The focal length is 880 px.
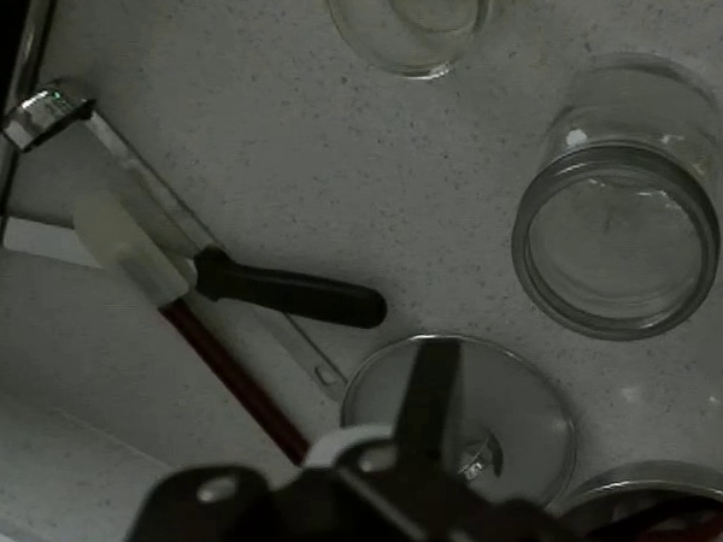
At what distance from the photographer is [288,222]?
0.60 m

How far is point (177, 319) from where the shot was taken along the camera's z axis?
649 mm

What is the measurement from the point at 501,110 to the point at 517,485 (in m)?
0.28

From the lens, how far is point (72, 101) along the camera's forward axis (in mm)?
569

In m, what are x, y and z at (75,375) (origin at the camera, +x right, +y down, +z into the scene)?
(-0.213, 0.080, 0.730)

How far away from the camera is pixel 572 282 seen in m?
0.39

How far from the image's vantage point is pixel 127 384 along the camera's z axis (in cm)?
71.8

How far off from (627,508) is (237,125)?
366mm

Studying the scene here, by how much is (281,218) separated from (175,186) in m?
0.07

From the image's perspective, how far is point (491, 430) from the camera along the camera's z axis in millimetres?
621

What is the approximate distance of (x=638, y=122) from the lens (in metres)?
0.40

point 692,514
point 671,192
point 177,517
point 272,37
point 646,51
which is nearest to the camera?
point 177,517

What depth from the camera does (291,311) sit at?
0.61 m

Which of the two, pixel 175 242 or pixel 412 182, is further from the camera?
pixel 175 242

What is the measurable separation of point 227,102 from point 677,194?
32.1 cm

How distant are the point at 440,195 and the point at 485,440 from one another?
18.3 centimetres

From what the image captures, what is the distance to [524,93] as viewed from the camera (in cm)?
51.2

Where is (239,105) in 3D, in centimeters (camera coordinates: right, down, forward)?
(-7.3, -10.3, 57.7)

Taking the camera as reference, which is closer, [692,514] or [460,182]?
[460,182]

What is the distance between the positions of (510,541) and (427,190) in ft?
1.57

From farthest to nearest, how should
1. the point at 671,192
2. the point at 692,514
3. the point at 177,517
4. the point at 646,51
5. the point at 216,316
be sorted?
the point at 216,316 → the point at 692,514 → the point at 646,51 → the point at 671,192 → the point at 177,517

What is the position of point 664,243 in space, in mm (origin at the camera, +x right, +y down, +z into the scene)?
(183, -17, 516)

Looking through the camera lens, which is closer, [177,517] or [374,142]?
[177,517]
